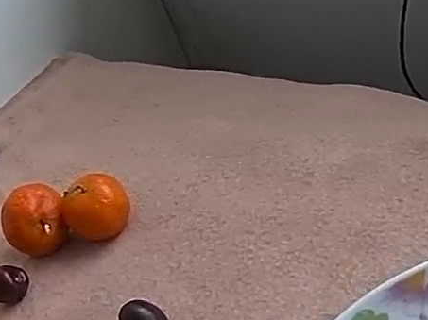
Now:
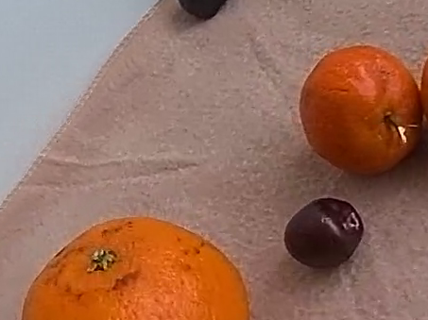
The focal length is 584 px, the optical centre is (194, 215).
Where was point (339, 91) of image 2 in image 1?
[15, 205]
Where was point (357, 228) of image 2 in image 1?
[24, 281]
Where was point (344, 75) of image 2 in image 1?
[19, 197]
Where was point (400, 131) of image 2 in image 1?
[46, 227]
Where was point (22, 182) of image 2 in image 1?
out of view
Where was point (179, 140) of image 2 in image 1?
out of view
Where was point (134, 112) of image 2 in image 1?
out of view
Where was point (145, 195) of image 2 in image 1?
out of view
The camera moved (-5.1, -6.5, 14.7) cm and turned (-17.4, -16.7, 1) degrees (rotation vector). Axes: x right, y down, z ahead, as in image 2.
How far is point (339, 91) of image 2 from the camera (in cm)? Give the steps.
Same point in image 1: (15, 205)
Lens distortion: too large to triangulate
Depth by eye ≈ 16.7 cm
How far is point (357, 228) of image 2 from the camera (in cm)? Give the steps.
Same point in image 1: (24, 281)
Lens distortion: too large to triangulate
Depth by eye ≈ 17.2 cm
